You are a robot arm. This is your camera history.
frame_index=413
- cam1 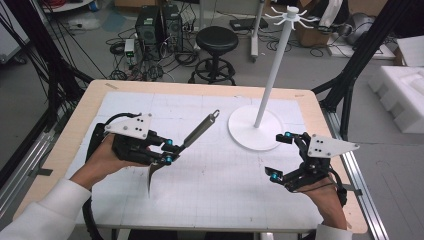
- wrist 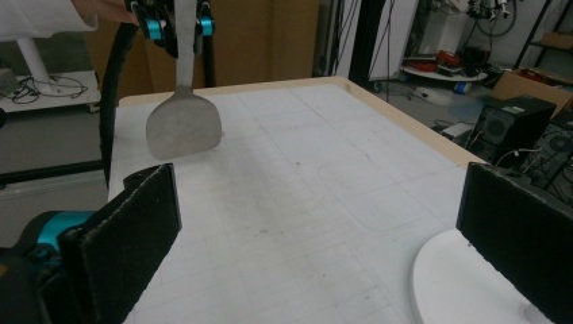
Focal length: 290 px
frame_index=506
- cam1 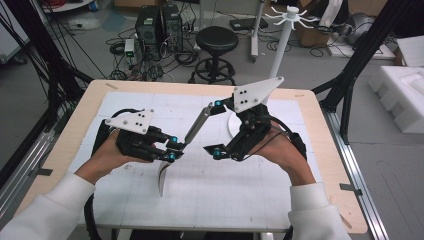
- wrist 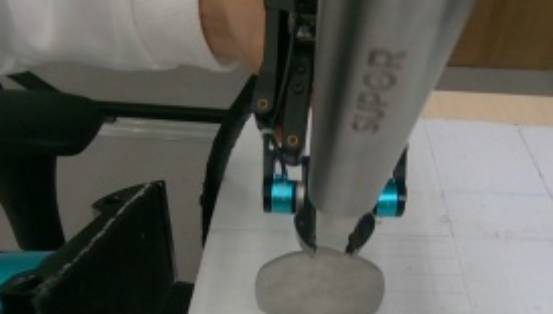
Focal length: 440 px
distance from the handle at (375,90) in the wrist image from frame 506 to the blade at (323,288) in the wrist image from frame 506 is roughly 0.22m
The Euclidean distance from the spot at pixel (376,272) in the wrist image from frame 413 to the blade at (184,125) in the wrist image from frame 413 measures 0.27m.
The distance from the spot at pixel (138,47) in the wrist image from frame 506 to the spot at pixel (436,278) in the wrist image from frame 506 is 0.32m.
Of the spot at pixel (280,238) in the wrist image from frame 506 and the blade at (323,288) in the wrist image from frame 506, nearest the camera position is the blade at (323,288) in the wrist image from frame 506.
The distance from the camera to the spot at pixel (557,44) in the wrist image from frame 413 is 2.64m.
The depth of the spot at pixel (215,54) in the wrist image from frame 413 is 1.79m.
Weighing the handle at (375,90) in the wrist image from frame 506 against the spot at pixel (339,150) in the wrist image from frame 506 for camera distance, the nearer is the handle at (375,90) in the wrist image from frame 506.
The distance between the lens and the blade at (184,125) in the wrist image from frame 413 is 0.35m.
